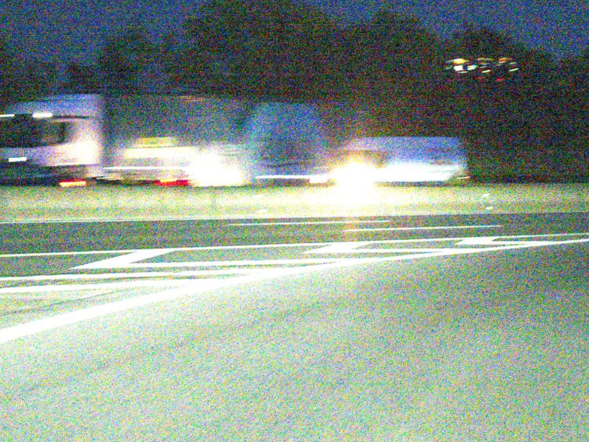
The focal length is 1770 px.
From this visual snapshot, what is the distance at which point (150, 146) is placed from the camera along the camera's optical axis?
201 ft

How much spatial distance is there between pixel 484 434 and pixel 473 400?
140cm

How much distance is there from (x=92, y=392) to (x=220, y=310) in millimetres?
6196

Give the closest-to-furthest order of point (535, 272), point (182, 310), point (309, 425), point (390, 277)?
point (309, 425)
point (182, 310)
point (390, 277)
point (535, 272)

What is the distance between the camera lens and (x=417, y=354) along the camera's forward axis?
14411 mm

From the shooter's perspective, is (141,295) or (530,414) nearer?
(530,414)

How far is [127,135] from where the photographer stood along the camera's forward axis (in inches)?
2384

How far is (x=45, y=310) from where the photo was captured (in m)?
16.8

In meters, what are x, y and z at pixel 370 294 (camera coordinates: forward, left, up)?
(19.76, -0.85, -0.81)

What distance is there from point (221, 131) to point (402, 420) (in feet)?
175

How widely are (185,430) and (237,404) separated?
133cm

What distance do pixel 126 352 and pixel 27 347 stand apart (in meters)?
0.75

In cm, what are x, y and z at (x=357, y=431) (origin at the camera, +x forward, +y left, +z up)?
(1013, -36, -120)

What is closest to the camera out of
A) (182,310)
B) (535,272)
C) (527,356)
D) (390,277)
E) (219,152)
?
(527,356)

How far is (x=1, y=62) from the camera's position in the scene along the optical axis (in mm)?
76852

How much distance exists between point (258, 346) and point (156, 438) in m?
4.78

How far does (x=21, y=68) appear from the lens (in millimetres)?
76410

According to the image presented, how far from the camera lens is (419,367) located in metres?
13.4

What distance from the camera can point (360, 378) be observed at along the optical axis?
1263 cm

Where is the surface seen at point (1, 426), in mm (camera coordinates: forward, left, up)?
(9822, 1613, -1124)

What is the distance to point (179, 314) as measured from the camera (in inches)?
656

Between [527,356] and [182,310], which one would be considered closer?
[527,356]

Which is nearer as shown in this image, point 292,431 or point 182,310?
point 292,431
